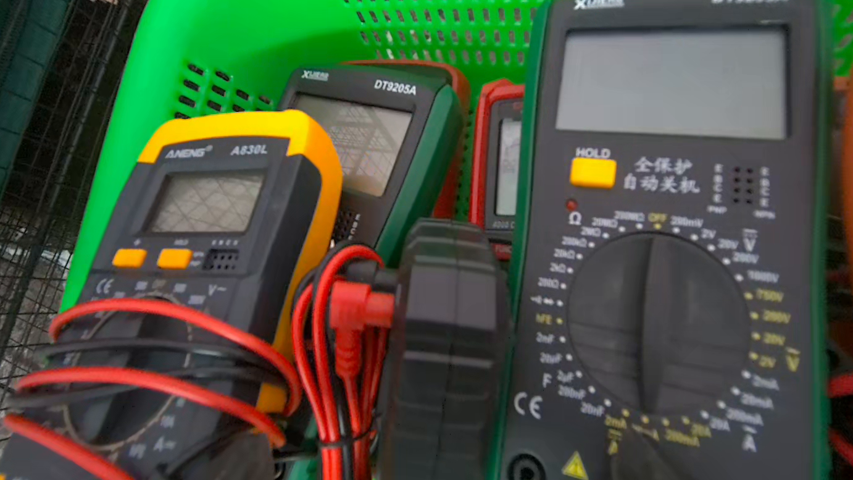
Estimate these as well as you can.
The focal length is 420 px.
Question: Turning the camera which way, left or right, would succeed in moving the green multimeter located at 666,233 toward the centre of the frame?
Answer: right

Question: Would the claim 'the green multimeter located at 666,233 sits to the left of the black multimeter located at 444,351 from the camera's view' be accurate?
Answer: no

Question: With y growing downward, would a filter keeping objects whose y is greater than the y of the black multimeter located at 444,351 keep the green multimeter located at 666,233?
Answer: no

